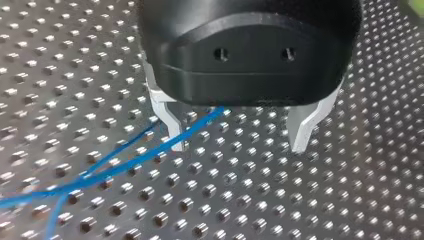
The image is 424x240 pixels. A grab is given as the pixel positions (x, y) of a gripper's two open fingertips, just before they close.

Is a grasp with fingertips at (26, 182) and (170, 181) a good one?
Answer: Yes

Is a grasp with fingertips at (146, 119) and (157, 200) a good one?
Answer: Yes

